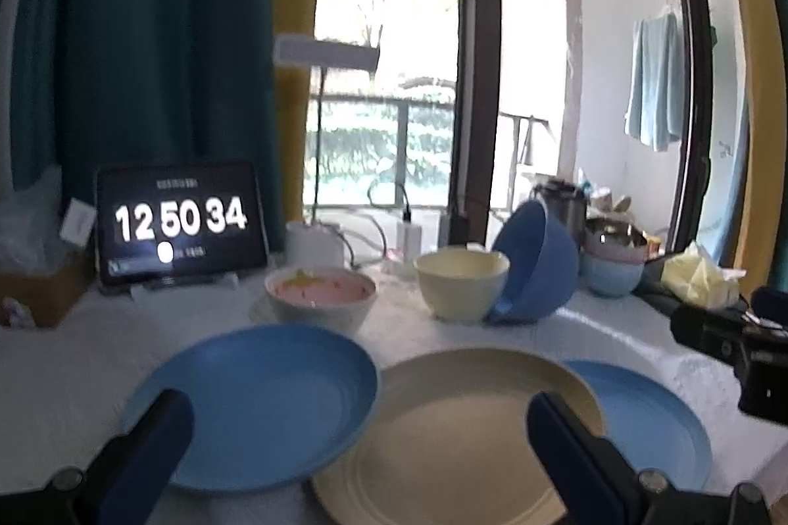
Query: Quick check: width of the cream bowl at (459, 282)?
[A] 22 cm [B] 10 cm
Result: [B]
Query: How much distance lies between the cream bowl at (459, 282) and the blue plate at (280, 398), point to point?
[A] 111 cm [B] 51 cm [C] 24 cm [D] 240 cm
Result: [C]
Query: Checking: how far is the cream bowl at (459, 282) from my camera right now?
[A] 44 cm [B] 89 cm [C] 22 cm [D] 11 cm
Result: [A]
